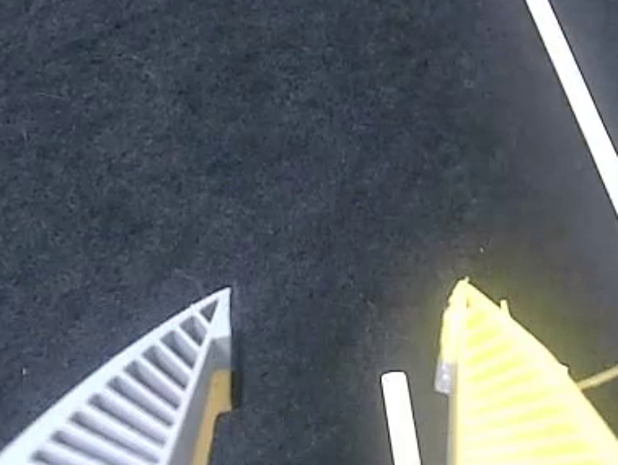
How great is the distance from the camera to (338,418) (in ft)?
0.564

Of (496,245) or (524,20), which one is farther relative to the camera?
(524,20)

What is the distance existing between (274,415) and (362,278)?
0.131 feet

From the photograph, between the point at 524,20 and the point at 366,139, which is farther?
the point at 524,20

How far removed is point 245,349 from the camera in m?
0.176

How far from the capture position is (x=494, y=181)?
200 mm

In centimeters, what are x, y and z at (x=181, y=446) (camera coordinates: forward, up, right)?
(9.8, -2.8, -1.7)

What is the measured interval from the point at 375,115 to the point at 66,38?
88mm

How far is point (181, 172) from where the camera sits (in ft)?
0.629

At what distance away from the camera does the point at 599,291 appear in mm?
190

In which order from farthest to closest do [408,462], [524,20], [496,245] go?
[524,20] > [496,245] > [408,462]

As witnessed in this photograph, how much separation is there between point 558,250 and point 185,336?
11.6 cm

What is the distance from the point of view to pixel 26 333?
172 millimetres

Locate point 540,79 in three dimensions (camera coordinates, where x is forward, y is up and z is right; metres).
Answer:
(0.215, 0.045, 0.068)

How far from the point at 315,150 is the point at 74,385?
8.4cm

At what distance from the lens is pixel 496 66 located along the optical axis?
0.705ft

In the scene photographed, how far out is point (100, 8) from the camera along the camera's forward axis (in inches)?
8.23
